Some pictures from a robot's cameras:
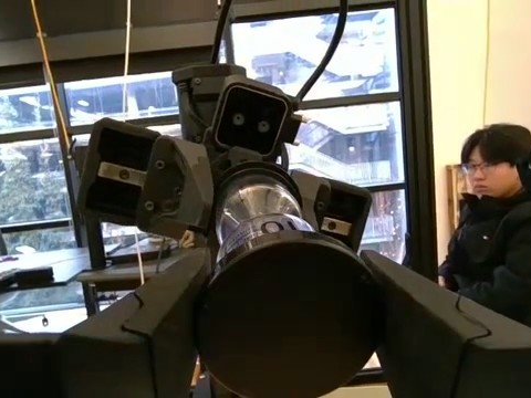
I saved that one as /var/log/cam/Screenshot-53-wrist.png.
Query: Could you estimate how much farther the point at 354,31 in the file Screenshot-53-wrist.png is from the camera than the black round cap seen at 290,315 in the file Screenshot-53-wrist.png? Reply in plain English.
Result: About 3.27 m.
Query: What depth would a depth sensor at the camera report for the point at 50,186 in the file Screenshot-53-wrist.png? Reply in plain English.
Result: The camera is 3.36 m from the point at 50,186 in the file Screenshot-53-wrist.png.
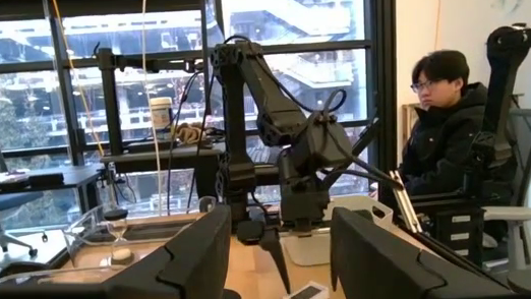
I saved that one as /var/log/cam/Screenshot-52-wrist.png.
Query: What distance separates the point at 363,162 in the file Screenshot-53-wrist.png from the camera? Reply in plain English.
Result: It's roughly 3.53 m from the lens.
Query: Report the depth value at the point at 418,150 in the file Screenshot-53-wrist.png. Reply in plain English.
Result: Looks like 0.57 m.
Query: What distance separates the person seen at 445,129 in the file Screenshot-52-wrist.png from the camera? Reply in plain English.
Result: Roughly 1.42 m.
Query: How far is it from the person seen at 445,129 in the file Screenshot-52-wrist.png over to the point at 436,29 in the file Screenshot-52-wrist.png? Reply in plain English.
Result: Straight line: 2.04 m.
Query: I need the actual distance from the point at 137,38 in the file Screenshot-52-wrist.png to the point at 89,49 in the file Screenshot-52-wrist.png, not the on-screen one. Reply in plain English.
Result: Around 0.50 m.
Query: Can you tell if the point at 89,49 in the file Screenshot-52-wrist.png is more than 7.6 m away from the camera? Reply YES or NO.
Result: NO.
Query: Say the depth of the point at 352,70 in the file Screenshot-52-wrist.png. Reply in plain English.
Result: Depth: 3.74 m.
